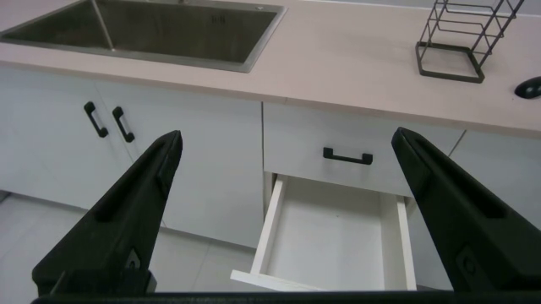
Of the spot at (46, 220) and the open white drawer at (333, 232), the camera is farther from the spot at (46, 220).
